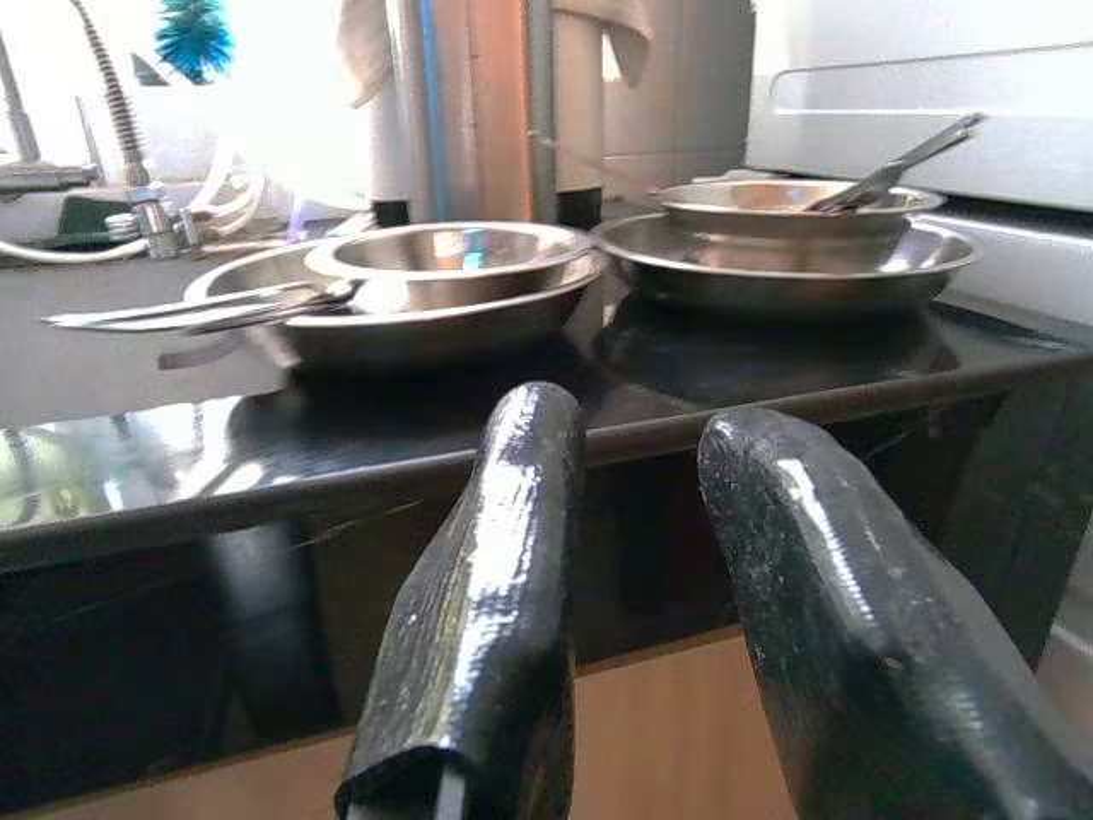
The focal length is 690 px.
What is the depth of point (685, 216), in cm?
34.8
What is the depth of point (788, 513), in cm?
7.1
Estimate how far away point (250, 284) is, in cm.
34.0
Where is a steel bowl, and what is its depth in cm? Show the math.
Pixel: (760, 222)
Endpoints: (669, 221), (908, 229)
Span in the image = sqrt((908 - 669)**2 + (229 - 221)**2) = 239 px
Physical span ~ 11.5 cm
Distance = focal length * physical span / span in the image = 690 * 11.5 / 239 = 33.2 cm
